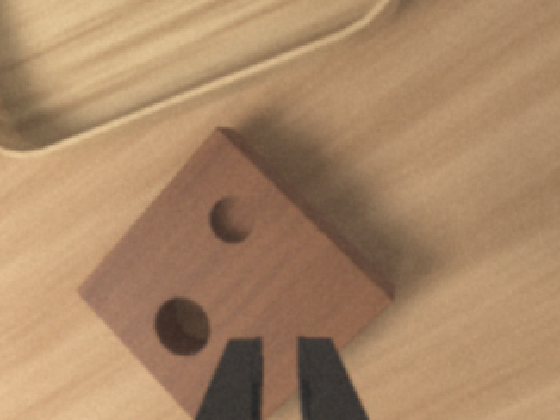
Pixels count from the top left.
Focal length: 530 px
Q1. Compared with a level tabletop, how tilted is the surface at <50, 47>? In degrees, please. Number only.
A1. 0

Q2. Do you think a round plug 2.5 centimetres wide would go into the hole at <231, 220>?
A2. Nope

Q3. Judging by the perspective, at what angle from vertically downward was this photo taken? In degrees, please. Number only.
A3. 16

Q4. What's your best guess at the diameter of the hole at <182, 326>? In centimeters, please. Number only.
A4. 2.2

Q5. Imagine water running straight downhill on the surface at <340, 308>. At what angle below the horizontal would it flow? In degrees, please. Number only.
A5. 0

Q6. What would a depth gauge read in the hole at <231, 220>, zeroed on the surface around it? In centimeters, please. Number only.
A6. 0.5

